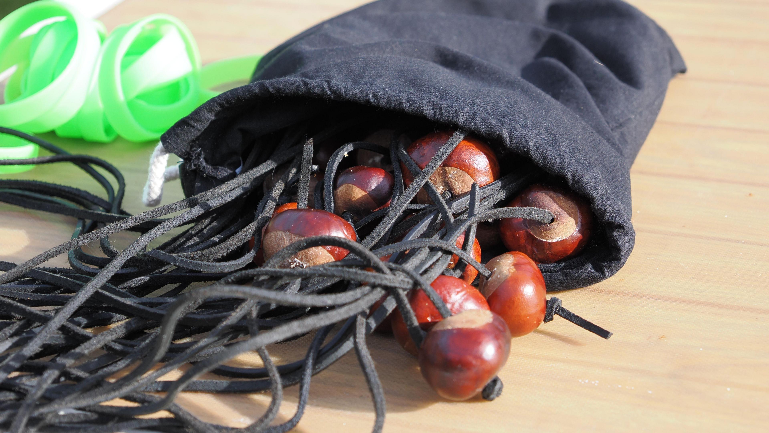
* **range the spot at pixel (x=485, y=111) to the white drawstring cord located at (x=158, y=176):** 0.121 m
* **the reddish brown nut located at (x=454, y=165) z distance from camera:** 0.274 m
* **3D distance between the spot at pixel (x=671, y=161) and the reddish brown nut located at (x=454, y=165):** 0.121 m
* **greater camera distance (the spot at pixel (x=685, y=144), the white drawstring cord):** The spot at pixel (x=685, y=144)
* **depth order the spot at pixel (x=757, y=319) vs the spot at pixel (x=671, y=161) - farther:** The spot at pixel (x=671, y=161)
* **sensor-to-spot at pixel (x=485, y=111) distance:** 0.271 m
* **real distance the spot at pixel (x=685, y=144) to the spot at pixel (x=757, y=319):** 0.115 m
